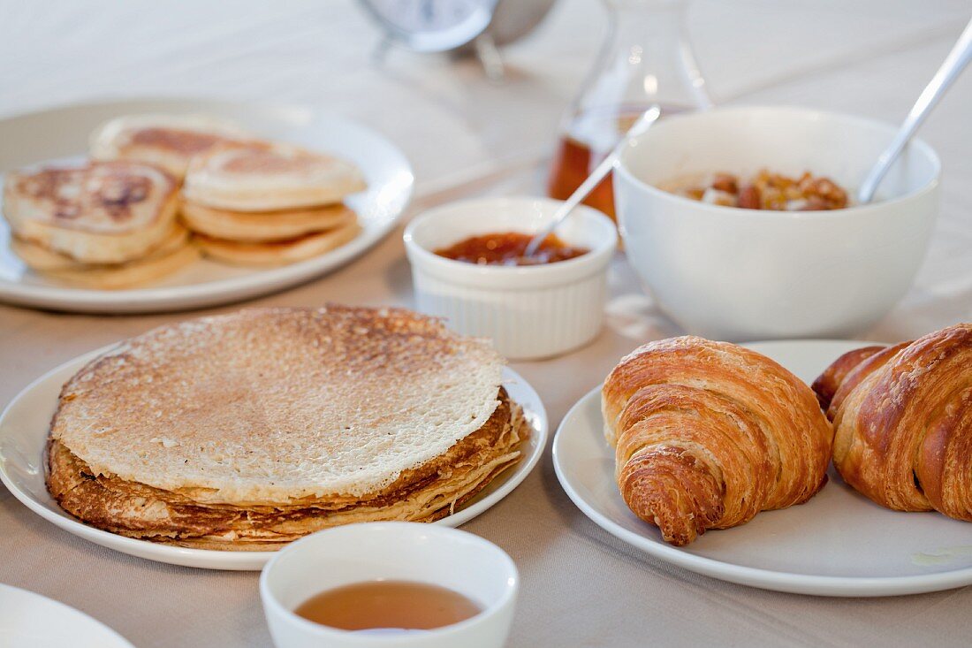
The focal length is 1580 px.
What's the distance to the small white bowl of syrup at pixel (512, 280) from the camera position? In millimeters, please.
Its depth is about 700 millimeters.
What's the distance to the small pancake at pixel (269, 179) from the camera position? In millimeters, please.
Its depth is about 792 millimeters.
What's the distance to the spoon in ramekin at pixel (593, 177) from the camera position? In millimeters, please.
Its depth is about 771 millimeters.
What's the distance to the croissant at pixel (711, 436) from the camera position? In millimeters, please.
Its depth is about 561 millimeters.
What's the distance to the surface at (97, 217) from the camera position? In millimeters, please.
Its depth is about 779 millimeters.
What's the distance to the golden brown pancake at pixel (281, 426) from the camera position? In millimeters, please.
Its depth is about 595 millimeters.
